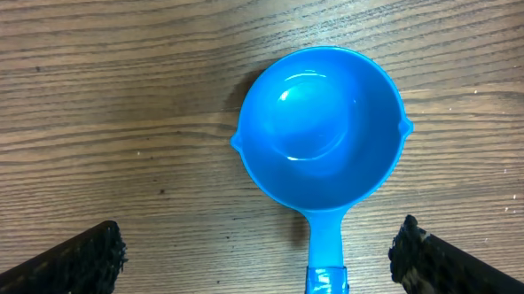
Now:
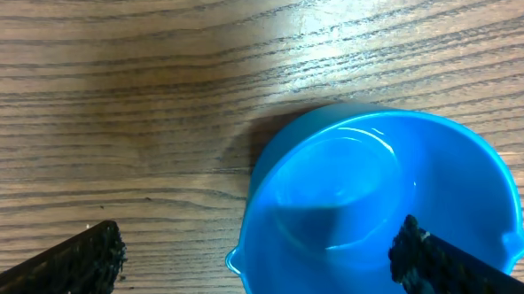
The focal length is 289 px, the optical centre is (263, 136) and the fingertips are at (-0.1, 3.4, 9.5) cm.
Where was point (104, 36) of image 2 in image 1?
[148, 23]
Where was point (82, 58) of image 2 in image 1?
[135, 37]
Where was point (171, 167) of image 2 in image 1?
[194, 109]
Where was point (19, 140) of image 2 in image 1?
[95, 94]
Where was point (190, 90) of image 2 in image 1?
[204, 55]
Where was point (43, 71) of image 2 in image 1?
[111, 47]
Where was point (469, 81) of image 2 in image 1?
[391, 40]
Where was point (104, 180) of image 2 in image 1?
[149, 119]
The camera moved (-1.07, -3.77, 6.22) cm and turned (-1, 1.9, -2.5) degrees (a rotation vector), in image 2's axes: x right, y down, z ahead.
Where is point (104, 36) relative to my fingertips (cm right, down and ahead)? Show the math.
Match in image 1: (148, 23)
Lens distortion: small
Corrected for the turn = (148, 23) rotated by (1, -1.9, 2.5) degrees = (141, 10)
Disparity in x = 141 - 104 = 37 px
Pixels from centre = 141 - 263 = -122 px
Depth = (focal length * move right - pixels from centre * move ahead) / disparity = (289 * (-1.07) - (-122) * 6.22) / 37 = (-309.23 - (-758.84)) / 37 = 449.61 / 37 = 12.2 cm
Right of the camera = (x - centre x) * depth / focal length = (104 - 263) * 12.2 / 289 = -6.7 cm
Down from the camera = (y - centre y) * depth / focal length = (36 - 136) * 12.2 / 289 = -4.2 cm
From the fingertips = (right, down, depth) - fingertips = (-6.7, -4.2, 12.2) - (-0.1, 3.4, 9.5) = (-6.6, -7.6, 2.7) cm
Between the fingers? no
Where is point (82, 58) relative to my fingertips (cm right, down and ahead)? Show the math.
Match in image 1: (135, 37)
Lens distortion: small
Corrected for the turn = (135, 37) rotated by (1, -1.9, 2.5) degrees = (127, 24)
Disparity in x = 127 - 82 = 45 px
Pixels from centre = 127 - 263 = -136 px
Depth = (focal length * move right - pixels from centre * move ahead) / disparity = (289 * (-1.07) - (-136) * 6.22) / 45 = (-309.23 - (-845.92)) / 45 = 536.69 / 45 = 11.9 cm
Right of the camera = (x - centre x) * depth / focal length = (82 - 263) * 11.9 / 289 = -7.5 cm
Down from the camera = (y - centre y) * depth / focal length = (58 - 136) * 11.9 / 289 = -3.2 cm
From the fingertips = (right, down, depth) - fingertips = (-7.5, -3.2, 11.9) - (-0.1, 3.4, 9.5) = (-7.4, -6.6, 2.4) cm
Between the fingers? no
